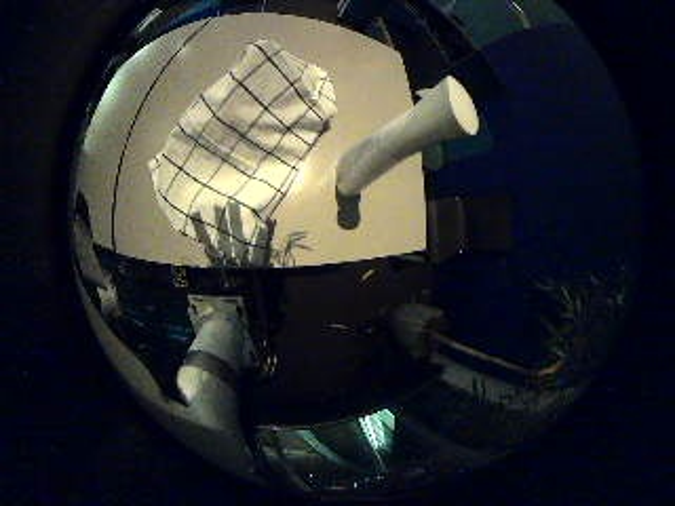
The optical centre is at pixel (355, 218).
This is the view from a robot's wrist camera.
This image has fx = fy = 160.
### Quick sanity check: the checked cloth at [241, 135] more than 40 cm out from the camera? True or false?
false

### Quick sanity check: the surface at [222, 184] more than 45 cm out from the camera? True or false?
false

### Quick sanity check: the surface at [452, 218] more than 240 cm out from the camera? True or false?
false

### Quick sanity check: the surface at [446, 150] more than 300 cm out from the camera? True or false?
false

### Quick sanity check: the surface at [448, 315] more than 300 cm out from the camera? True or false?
false

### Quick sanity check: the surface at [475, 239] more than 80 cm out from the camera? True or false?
true

